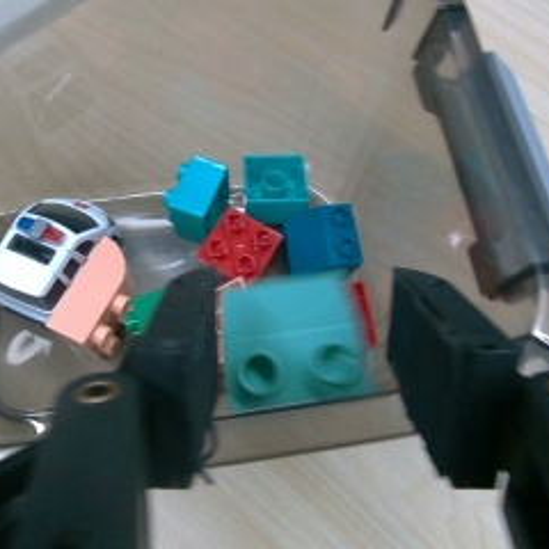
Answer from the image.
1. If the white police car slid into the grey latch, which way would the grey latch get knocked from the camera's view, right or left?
right
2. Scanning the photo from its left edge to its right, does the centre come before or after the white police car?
after
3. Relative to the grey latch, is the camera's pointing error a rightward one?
no
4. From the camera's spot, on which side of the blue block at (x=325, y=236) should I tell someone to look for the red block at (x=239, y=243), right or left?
left
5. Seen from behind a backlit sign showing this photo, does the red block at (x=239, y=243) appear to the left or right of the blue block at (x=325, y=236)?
right
